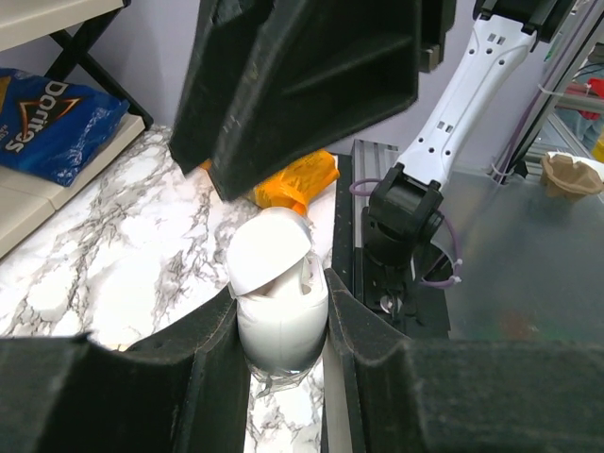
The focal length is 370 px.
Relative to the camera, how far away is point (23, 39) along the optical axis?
40.4cm

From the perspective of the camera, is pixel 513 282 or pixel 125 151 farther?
pixel 125 151

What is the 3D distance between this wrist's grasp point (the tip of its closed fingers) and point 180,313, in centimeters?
33.1

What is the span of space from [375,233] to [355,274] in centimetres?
6.4

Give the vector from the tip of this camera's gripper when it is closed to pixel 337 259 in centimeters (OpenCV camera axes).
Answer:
(5.4, 2.2, 38.7)

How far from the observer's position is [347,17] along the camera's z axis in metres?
0.113

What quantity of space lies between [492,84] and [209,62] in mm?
379

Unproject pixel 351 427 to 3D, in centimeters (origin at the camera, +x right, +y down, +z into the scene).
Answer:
(0.4, 1.6, 2.9)

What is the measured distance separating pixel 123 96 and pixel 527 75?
27.93 inches

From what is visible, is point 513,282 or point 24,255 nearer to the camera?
point 24,255

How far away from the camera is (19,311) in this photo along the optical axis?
16.14 inches

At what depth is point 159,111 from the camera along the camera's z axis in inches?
28.77

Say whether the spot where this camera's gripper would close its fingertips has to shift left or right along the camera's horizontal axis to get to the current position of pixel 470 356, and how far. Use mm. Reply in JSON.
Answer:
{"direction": "right", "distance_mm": 21}

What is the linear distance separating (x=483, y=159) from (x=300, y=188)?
41.9cm

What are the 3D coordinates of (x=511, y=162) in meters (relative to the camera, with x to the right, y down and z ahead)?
(0.405, -0.133, 0.715)

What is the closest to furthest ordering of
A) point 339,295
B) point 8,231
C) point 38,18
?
point 339,295 → point 38,18 → point 8,231

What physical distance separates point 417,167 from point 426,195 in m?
0.035

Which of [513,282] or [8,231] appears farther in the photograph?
[513,282]

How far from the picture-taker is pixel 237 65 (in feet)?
0.426

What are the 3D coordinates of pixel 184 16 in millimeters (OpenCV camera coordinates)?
(-200, -357, 609)

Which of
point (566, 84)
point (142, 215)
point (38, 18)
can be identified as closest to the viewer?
point (38, 18)

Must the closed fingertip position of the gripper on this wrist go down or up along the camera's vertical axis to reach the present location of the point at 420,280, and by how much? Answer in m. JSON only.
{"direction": "down", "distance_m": 0.052}

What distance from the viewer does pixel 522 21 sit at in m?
0.383

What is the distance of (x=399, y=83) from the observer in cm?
13.3

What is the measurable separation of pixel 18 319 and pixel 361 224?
458 mm

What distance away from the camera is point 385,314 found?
18.68 inches

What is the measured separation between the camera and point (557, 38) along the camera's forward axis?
590mm
